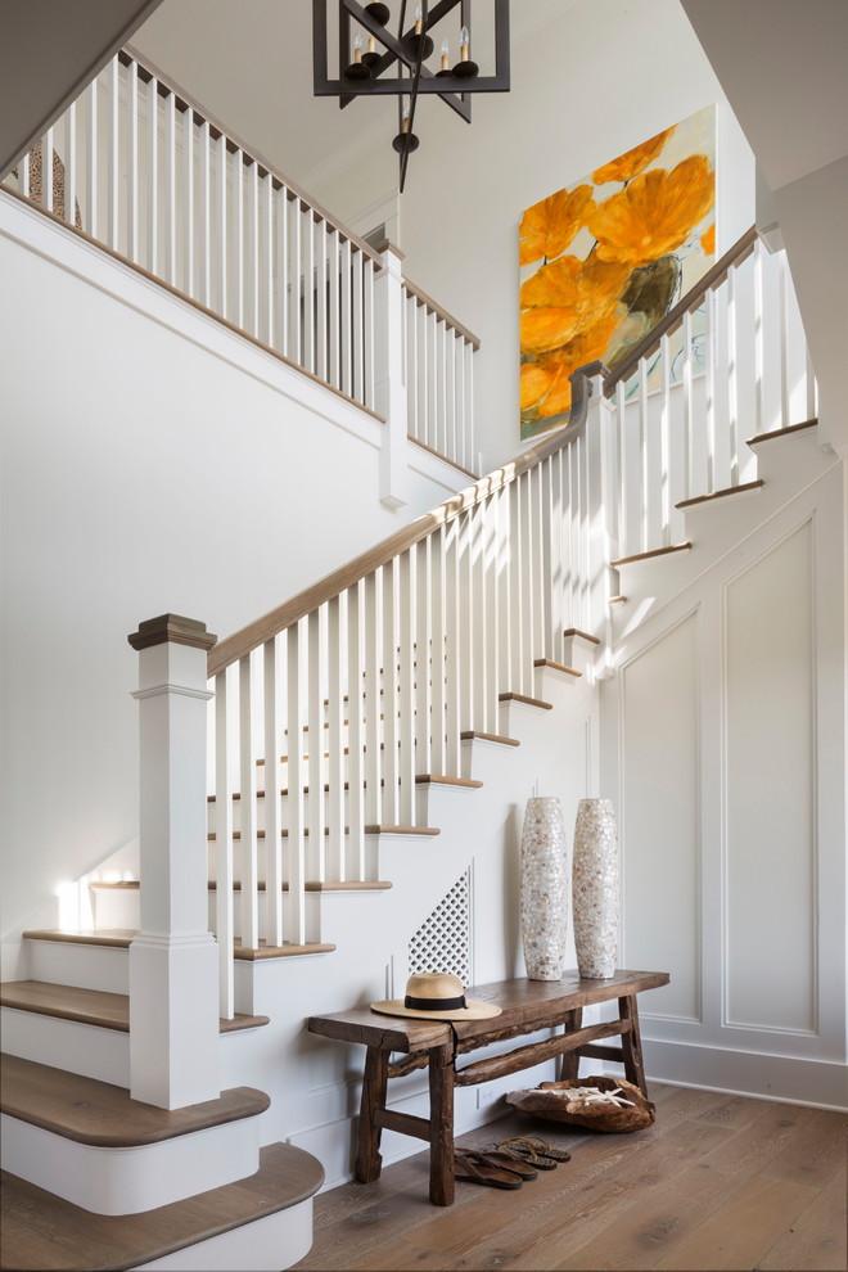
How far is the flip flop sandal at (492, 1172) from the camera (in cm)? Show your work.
Edge pixels: (453, 1165), (522, 1180)
True span ≈ 18.2 cm
Span in the image = sqrt((522 - 453)^2 + (1180 - 1165)^2) = 71 px
Focal length ≈ 990 px
Distance = focal length * true span / span in the image = 990 * 18.2 / 71 = 253.8 cm
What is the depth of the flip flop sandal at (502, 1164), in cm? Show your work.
Edge pixels: (477, 1153), (536, 1176)
True span ≈ 16.9 cm
Span in the image = sqrt((536 - 477)^2 + (1176 - 1153)^2) = 63 px
Distance = focal length * true span / span in the image = 990 * 16.9 / 63 = 265.6 cm
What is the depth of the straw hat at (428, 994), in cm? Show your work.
Edge pixels: (371, 1003), (501, 1012)
True span ≈ 33.1 cm
Span in the image = sqrt((501 - 371)^2 + (1012 - 1003)^2) = 130 px
Distance = focal length * true span / span in the image = 990 * 33.1 / 130 = 252.1 cm
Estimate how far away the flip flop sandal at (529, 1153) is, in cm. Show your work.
Edge pixels: (495, 1144), (553, 1168)
True span ≈ 17.4 cm
Span in the image = sqrt((553 - 495)^2 + (1168 - 1144)^2) = 63 px
Distance = focal length * true span / span in the image = 990 * 17.4 / 63 = 273.4 cm
